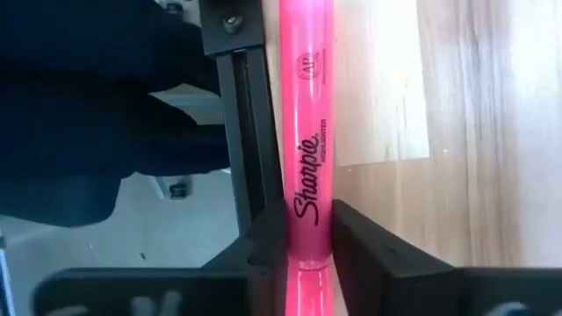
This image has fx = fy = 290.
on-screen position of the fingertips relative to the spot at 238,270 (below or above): above
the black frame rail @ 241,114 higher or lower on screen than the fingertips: higher
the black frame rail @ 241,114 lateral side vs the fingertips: left
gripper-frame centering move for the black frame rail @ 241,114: left by 0.025 m, up by 0.034 m
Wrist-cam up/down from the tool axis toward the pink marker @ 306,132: up
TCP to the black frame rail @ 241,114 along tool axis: 0.008 m
